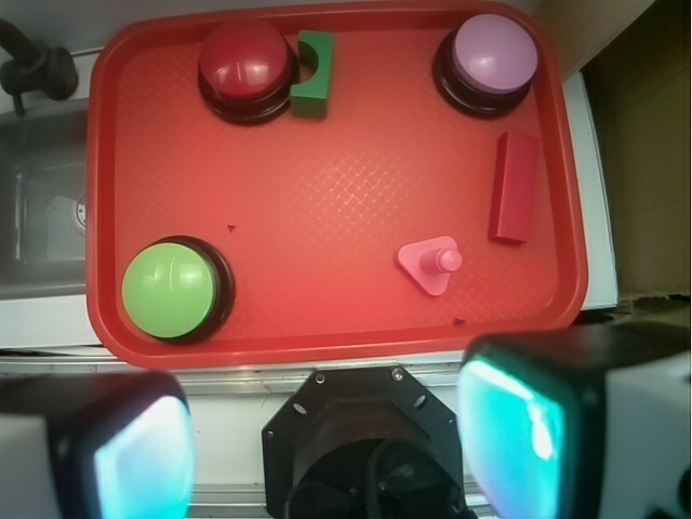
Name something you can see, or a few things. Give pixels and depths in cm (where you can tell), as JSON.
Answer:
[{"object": "red plastic tray", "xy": [324, 207], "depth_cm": 29.9}, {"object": "black octagonal housing", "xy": [368, 433]}, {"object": "red bar", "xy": [516, 186], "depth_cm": 28.7}, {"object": "small hot-pink toy bolt", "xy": [431, 262]}]

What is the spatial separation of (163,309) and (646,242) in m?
0.40

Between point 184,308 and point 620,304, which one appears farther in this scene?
point 620,304

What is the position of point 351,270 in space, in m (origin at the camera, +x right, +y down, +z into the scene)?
(0.019, 0.005, 0.295)

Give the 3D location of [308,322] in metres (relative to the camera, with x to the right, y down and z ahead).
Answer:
(-0.016, 0.048, 0.293)

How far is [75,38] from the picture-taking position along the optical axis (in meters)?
0.30

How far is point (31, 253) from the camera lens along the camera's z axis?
0.30m

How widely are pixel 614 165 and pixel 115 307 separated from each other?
46.3 cm

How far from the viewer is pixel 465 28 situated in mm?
278

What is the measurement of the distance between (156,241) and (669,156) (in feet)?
1.35

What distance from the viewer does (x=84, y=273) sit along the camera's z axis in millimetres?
296

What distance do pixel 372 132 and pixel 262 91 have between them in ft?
0.32

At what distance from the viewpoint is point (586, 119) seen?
1.041 feet

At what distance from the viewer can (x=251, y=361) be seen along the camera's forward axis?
0.920ft

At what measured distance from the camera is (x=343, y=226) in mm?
298

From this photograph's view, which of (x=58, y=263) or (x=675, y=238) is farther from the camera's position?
(x=58, y=263)

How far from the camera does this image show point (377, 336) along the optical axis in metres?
0.29
